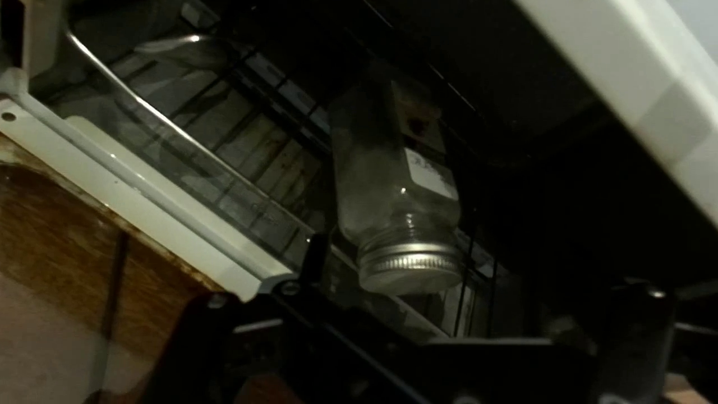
Seen from the camera, the point at <562, 106> lies at a depth of 33.4 cm.
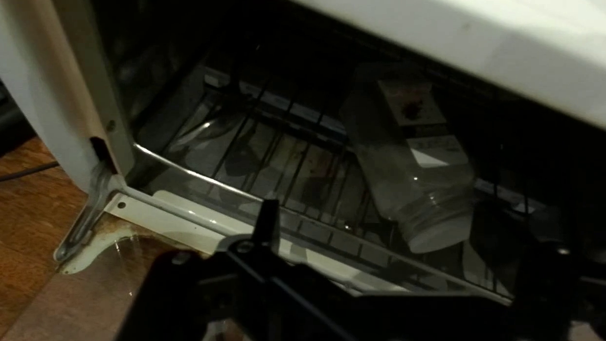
Seen from the camera, the small oven at <484, 40> lies at a depth of 8.3 cm.
